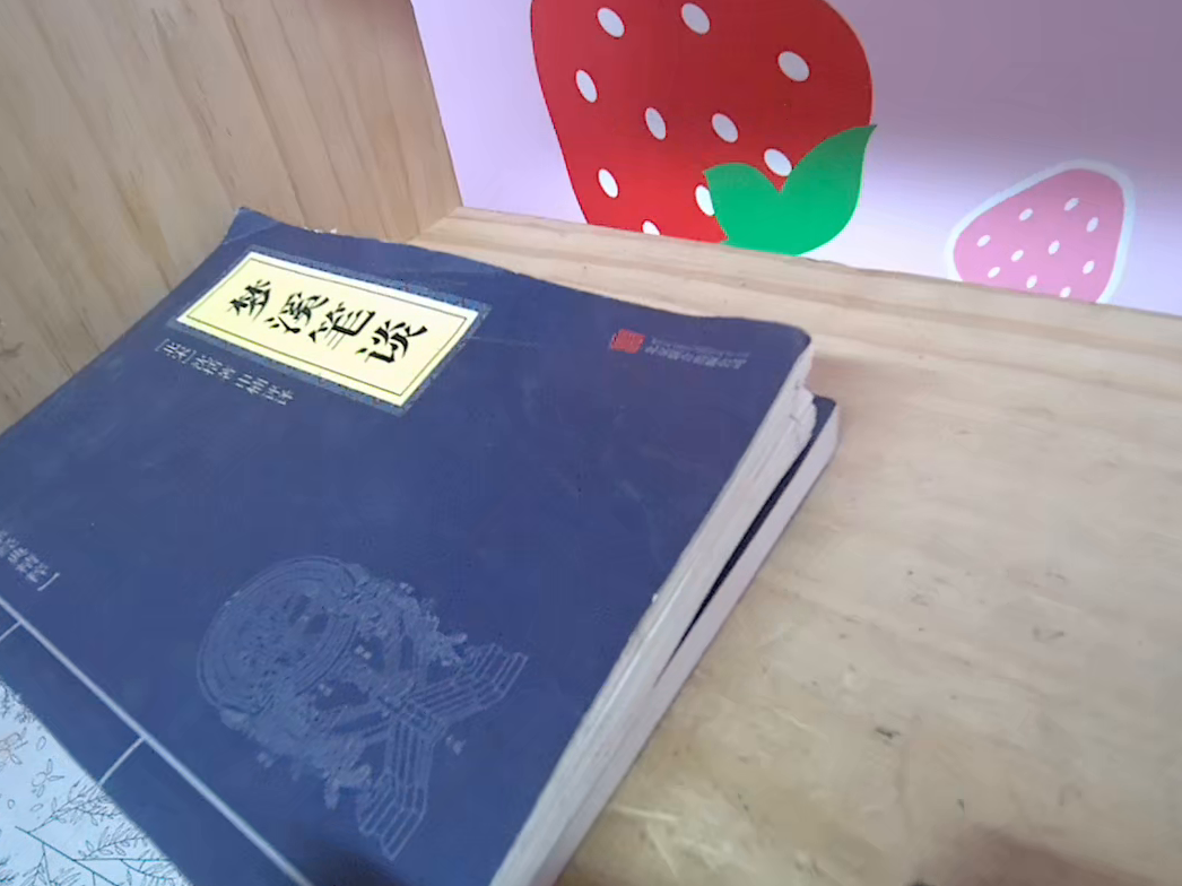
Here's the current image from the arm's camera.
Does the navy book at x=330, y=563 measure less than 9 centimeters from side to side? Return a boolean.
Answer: False
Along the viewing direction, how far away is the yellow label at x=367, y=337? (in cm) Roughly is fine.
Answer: Roughly 19 centimeters.
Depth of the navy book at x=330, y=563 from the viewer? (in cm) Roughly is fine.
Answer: Depth: 15 centimeters.
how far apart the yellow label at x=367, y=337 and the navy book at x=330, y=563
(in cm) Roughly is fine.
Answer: The distance is about 7 centimeters.
